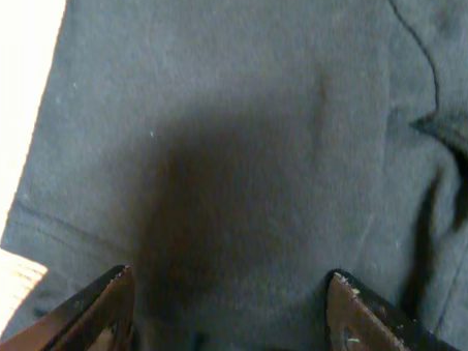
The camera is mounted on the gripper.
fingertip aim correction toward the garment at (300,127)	2.0 centimeters to the right / 3.9 centimeters up
